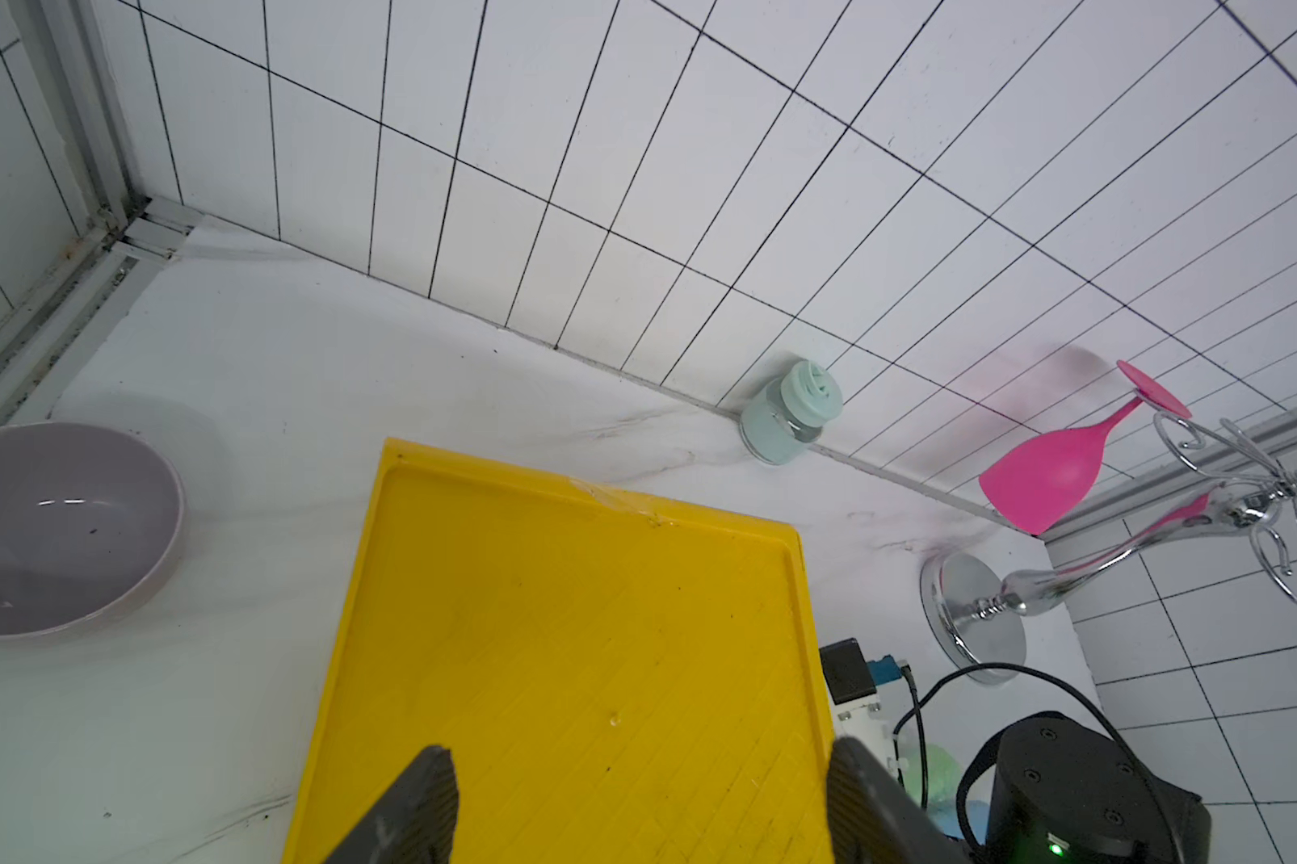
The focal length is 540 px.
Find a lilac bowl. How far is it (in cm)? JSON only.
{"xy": [28, 534], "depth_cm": 31.1}
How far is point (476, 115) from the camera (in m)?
0.416
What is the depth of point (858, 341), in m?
0.577
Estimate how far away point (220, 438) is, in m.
0.386
